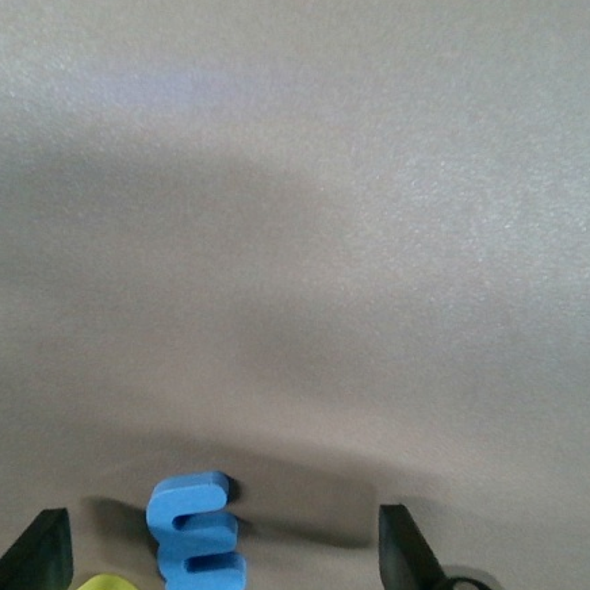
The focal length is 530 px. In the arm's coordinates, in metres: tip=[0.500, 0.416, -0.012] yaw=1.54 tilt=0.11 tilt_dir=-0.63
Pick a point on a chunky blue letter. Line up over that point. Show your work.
Chunky blue letter: at (194, 536)
Going straight down, the gripper lands at: (225, 513)
Error right in the image ~ -0.007 m
Error up in the image ~ 0.004 m
Image right, in the arm's axes = (cos(yaw), sin(yaw)) = (cos(1.54), sin(1.54)) = (0.031, 1.000)
Image up, in the arm's axes = (-sin(yaw), cos(yaw)) = (-1.000, 0.031)
Move = error right * image right + error up * image up = -0.007 * (0.031, 1.000) + 0.004 * (-1.000, 0.031) = (-0.004, -0.007) m
Target = tip + move = (0.500, 0.416) + (-0.004, -0.007) = (0.496, 0.409) m
Distance to move = sqrt((-0.004)**2 + (-0.007)**2) = 0.008 m
Lined up to begin with (within 0.02 m)? 0.008 < 0.02, so yes
